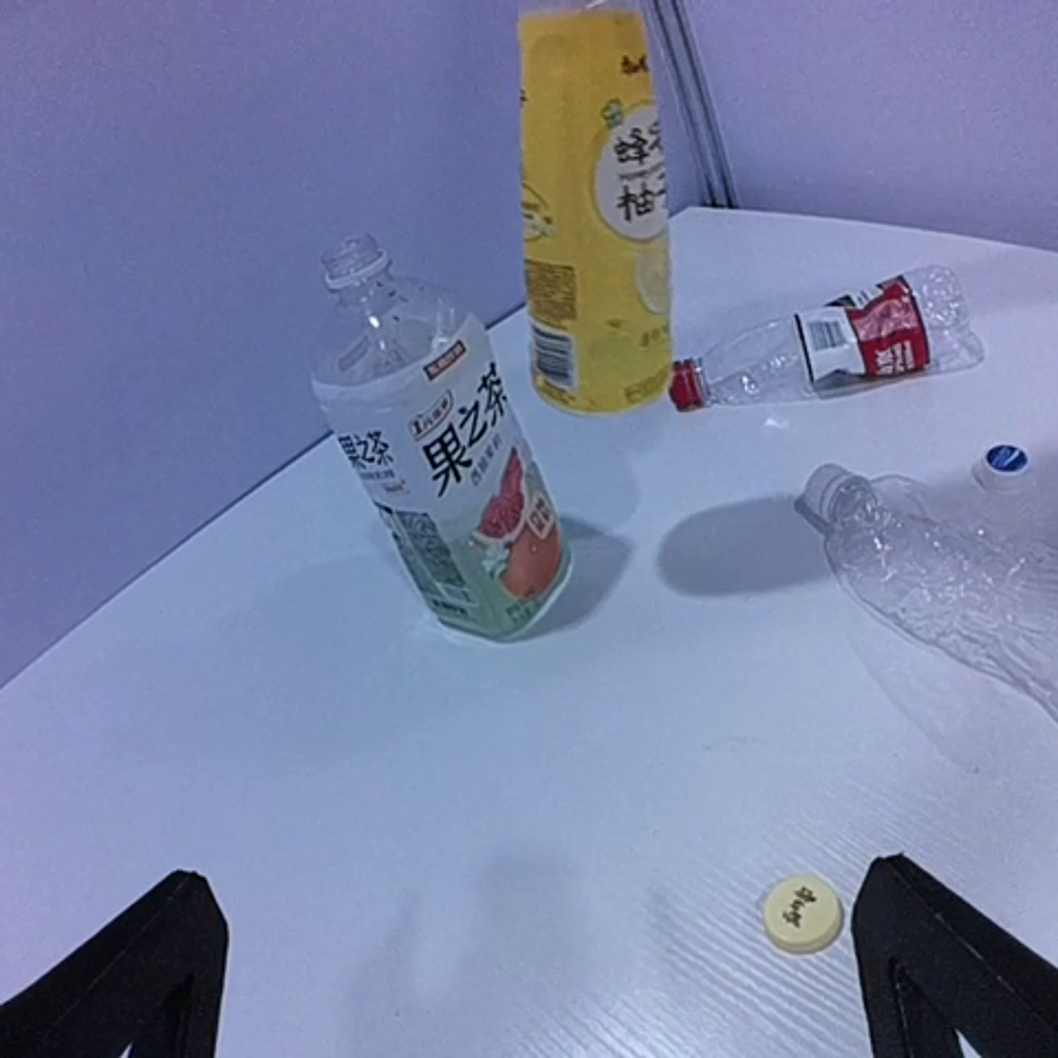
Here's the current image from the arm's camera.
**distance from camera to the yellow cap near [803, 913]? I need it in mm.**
244

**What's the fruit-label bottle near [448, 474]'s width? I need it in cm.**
8.6

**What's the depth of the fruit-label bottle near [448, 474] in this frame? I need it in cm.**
36.0

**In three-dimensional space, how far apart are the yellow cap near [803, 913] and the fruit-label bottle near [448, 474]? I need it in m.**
0.250

